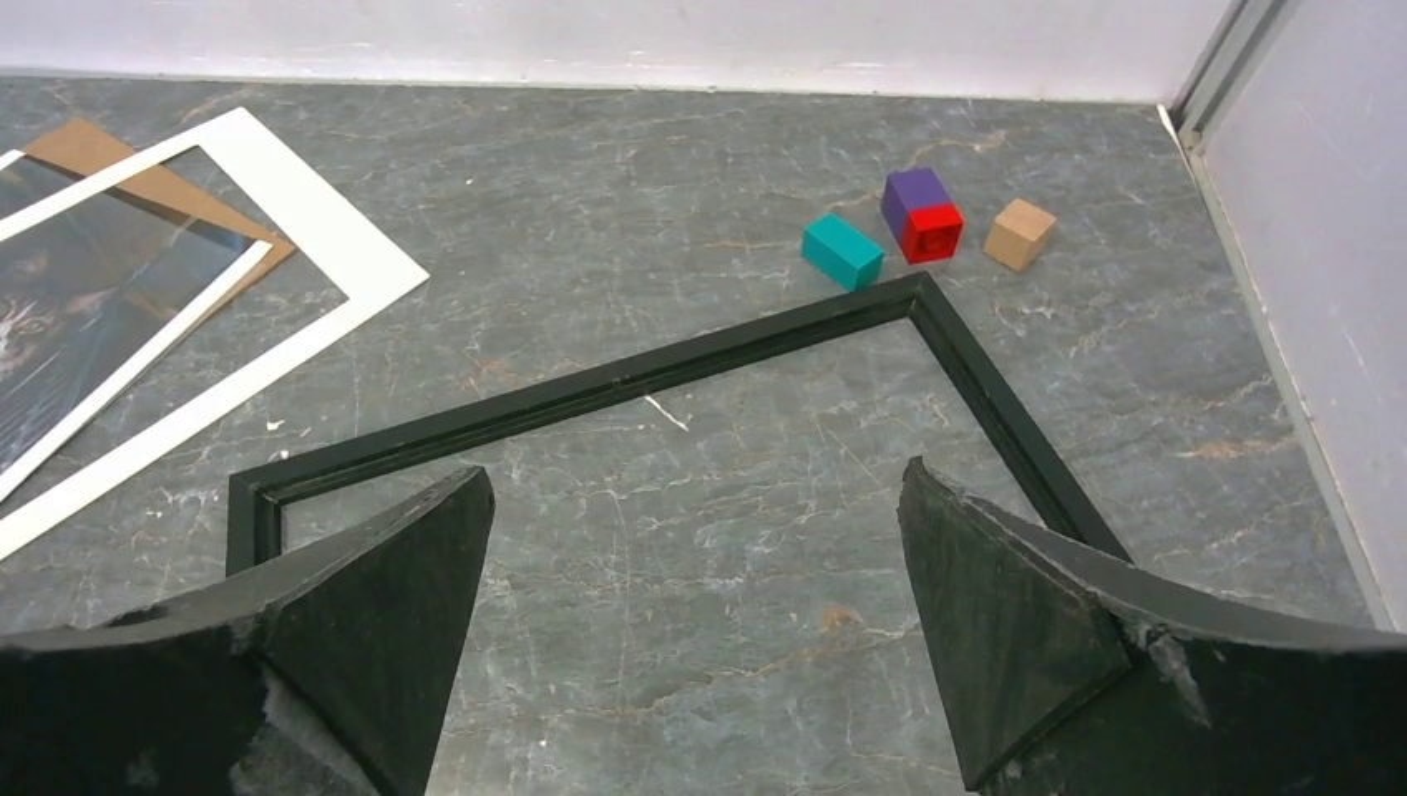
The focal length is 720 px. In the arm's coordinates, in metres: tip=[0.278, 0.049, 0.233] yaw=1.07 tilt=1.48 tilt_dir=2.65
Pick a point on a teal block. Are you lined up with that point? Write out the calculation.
Teal block: pixel (842, 252)
Where the gripper would land if lowered vertically: (720, 706)
Error right in the picture ≈ 0.082 m
Error up in the picture ≈ 0.268 m
Picture right, in the arm's axes = (cos(yaw), sin(yaw)) = (cos(1.07), sin(1.07)) = (0.480, 0.877)
Picture up, in the arm's axes = (-sin(yaw), cos(yaw)) = (-0.877, 0.480)
Move = error right · picture right + error up · picture up = 0.082 · (0.480, 0.877) + 0.268 · (-0.877, 0.480) = (-0.196, 0.201) m
Goal = tip + move = (0.278, 0.049) + (-0.196, 0.201) = (0.082, 0.250) m
Distance to move = √((-0.196)² + 0.201²) = 0.281 m
Lined up (within 0.02 m)? 0.281 ≥ 0.02, so no
